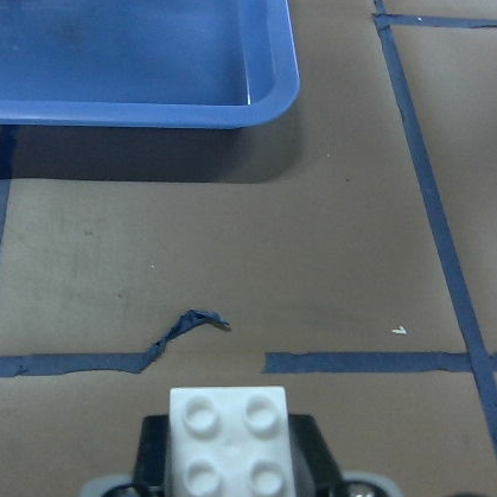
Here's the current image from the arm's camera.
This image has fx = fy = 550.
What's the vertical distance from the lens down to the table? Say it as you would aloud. Twenty-five centimetres.
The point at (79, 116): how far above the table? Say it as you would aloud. Three centimetres.
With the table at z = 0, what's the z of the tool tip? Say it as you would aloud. Nine centimetres.
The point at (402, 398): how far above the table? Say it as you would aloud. Zero centimetres.
